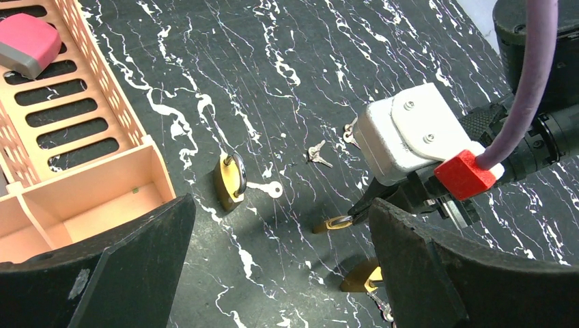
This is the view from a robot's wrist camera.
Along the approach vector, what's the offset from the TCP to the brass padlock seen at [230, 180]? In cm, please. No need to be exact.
9 cm
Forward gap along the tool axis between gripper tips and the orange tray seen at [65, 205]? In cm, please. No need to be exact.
4 cm
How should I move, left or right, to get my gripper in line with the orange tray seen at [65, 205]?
left
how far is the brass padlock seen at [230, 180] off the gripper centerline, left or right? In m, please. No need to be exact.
0.05 m to the left
